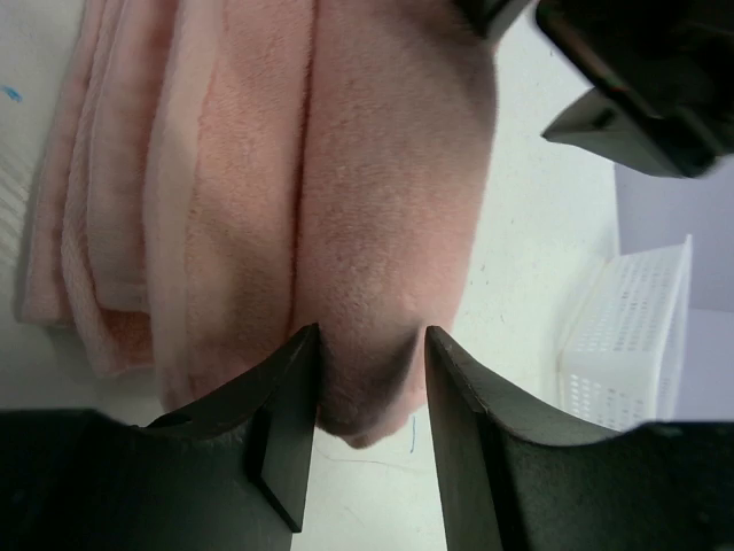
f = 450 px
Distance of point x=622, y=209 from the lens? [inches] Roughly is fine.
29 in
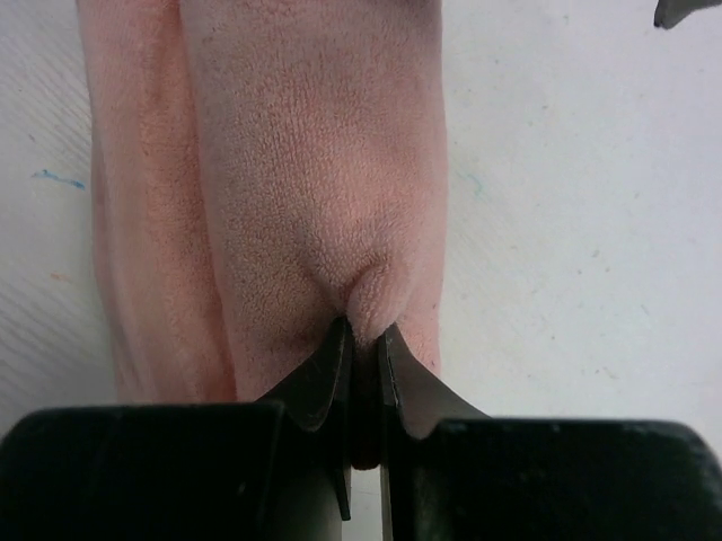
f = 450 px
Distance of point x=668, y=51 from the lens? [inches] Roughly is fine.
13 in
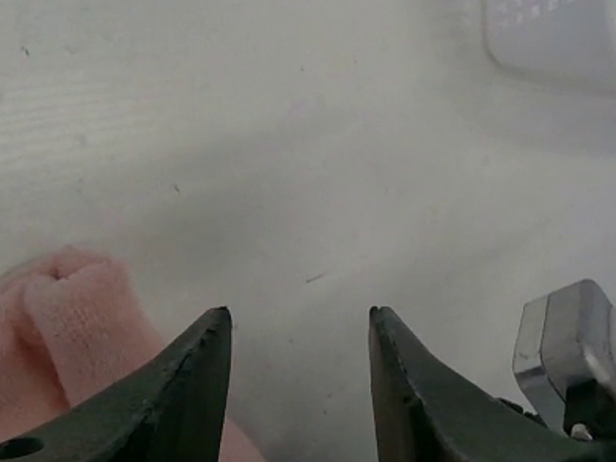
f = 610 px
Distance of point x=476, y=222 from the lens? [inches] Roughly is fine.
15 in
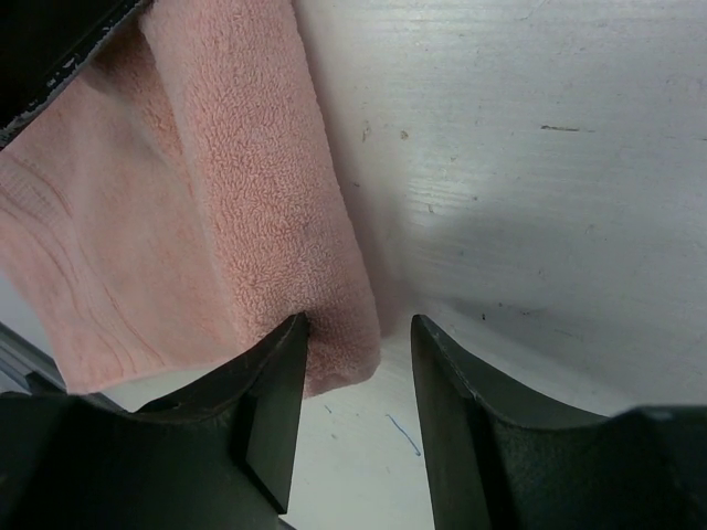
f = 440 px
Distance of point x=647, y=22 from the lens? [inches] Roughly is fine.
4 in
